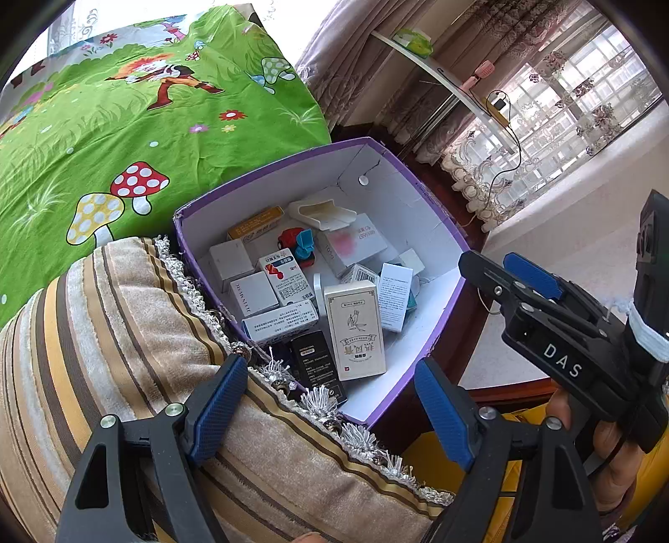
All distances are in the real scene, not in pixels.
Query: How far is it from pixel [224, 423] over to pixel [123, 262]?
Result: Roughly 11.8 centimeters
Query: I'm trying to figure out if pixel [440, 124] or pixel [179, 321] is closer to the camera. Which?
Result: Pixel [179, 321]
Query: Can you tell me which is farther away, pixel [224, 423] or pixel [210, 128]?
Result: Pixel [210, 128]
